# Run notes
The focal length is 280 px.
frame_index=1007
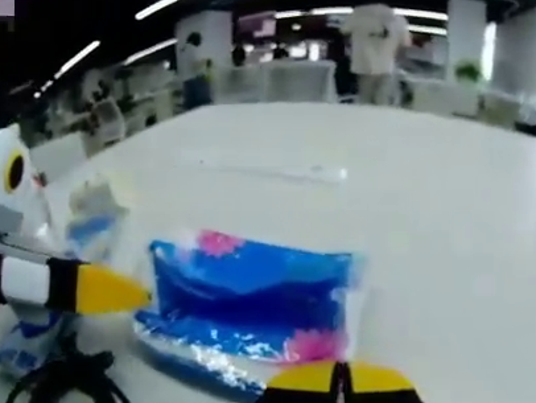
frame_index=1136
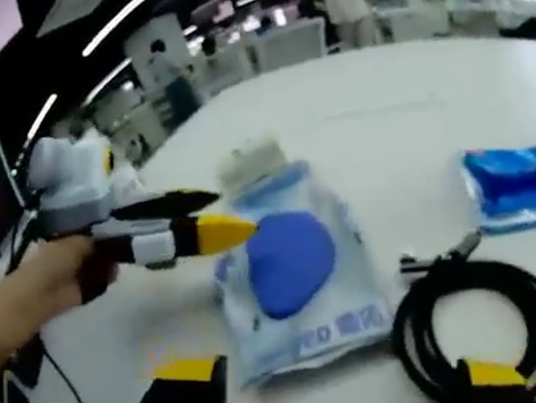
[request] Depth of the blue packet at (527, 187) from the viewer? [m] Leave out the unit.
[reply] 0.16
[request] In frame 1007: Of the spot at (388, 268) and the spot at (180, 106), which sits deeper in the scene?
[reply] spot at (180, 106)
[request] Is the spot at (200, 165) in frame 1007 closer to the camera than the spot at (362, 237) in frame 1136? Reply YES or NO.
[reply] NO
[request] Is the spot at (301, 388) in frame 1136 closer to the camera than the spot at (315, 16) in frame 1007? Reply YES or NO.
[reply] YES
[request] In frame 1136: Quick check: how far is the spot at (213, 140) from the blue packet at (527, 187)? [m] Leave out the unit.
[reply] 0.56
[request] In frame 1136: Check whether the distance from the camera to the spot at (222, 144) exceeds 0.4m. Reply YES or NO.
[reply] YES
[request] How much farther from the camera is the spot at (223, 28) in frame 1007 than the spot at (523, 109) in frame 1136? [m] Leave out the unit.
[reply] 4.73
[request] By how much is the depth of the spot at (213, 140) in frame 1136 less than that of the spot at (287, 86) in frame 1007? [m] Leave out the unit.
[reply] 0.96
